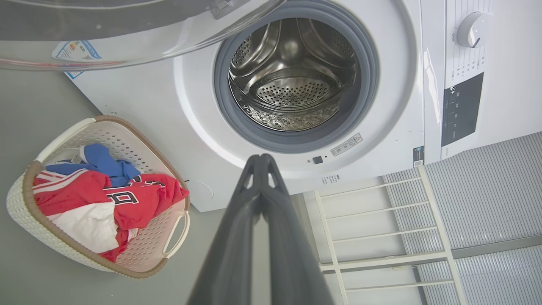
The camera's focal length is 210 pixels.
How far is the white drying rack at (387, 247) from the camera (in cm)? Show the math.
Physical size: about 95.1 cm
Endpoints: (332, 261), (446, 234)
Apparent size = sqrt((446 - 332)^2 + (261 - 234)^2) = 117 px
Depth = focal length * physical size / apparent size = 210 * 95.1 / 117 = 170.7 cm
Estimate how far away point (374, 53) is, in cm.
38.3
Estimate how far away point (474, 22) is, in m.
0.32
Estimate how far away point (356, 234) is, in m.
1.87
